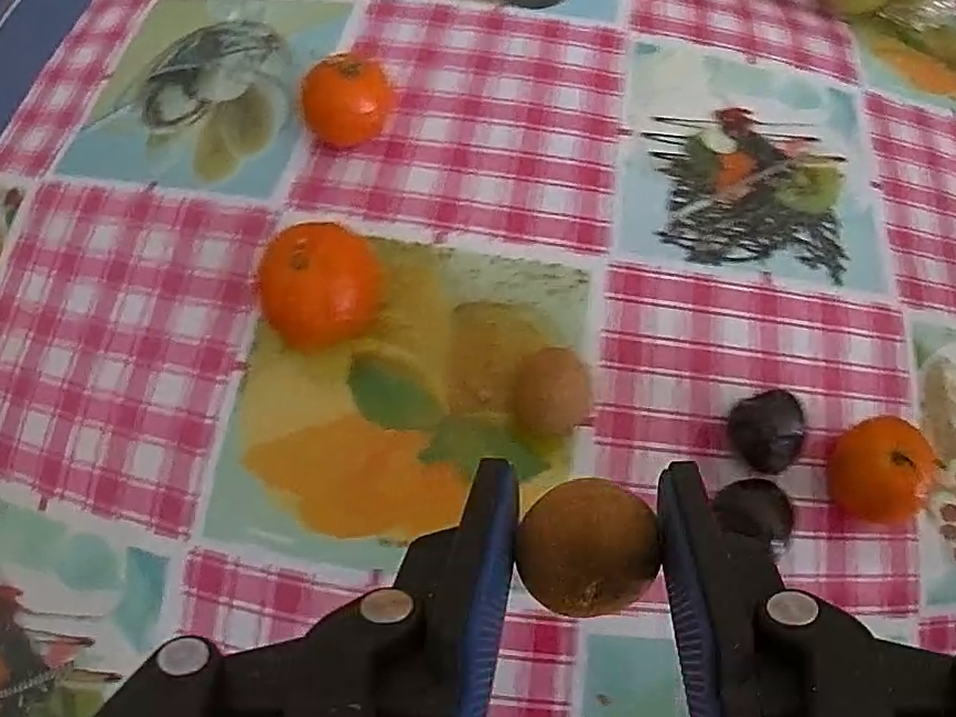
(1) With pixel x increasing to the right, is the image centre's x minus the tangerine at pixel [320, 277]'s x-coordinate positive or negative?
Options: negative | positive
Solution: positive
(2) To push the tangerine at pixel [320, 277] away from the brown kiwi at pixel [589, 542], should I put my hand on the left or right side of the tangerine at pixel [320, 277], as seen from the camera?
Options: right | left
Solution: right
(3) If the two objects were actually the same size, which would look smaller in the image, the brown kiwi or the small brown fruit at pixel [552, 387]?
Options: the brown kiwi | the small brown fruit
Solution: the small brown fruit
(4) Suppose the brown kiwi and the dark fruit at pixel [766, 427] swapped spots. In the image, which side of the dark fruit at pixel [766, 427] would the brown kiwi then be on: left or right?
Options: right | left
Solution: right
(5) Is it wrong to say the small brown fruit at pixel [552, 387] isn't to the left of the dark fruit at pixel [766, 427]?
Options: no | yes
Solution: yes
